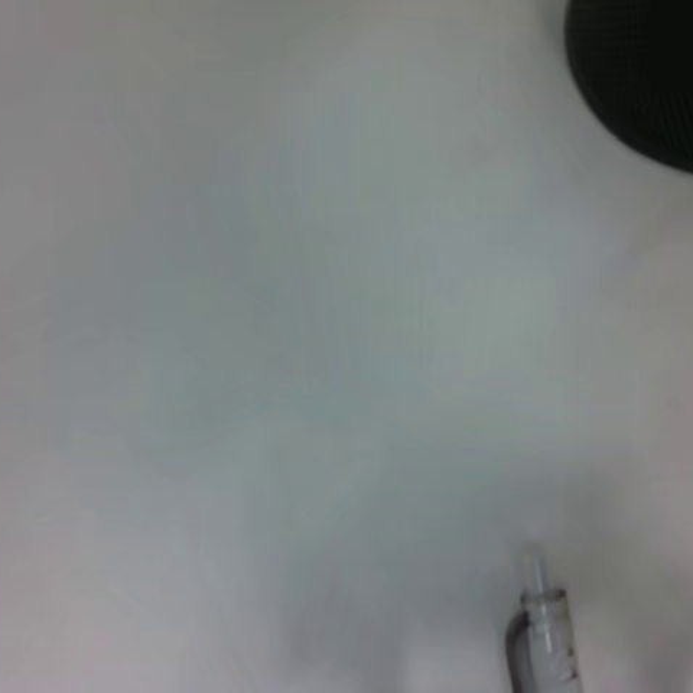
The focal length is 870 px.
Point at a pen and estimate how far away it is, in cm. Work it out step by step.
Location: (543, 641)
Edges: (506, 633), (570, 622)
Span in pixels = sqrt((570 - 506)^2 + (633 - 622)^2) = 65 px
Actual span: about 1.5 cm
Depth = focal length * actual span / span in pixels = 870 * 1.5 / 65 = 20.1 cm
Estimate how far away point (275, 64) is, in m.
0.241
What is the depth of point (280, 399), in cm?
22.3
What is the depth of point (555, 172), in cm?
23.4
